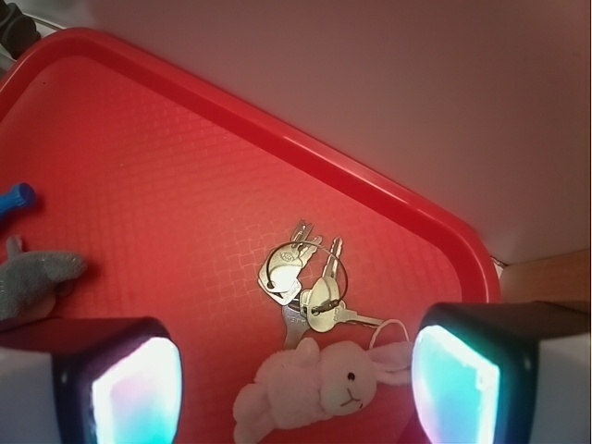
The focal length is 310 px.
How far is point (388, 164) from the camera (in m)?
0.191
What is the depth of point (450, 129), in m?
0.142
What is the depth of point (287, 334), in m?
0.194
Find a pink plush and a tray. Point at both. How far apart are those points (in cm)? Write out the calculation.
Pink plush: pixel (305, 386), depth ≈ 15.4 cm
Tray: pixel (165, 179), depth ≈ 22.0 cm
Gap in the image plane ≈ 15.1 cm
Depth gap = 22.0 − 15.4 = 6.6 cm
Straight-line distance = √(gap in the image plane² + depth gap²) = √(15.1² + 6.6²) = 16.5 cm
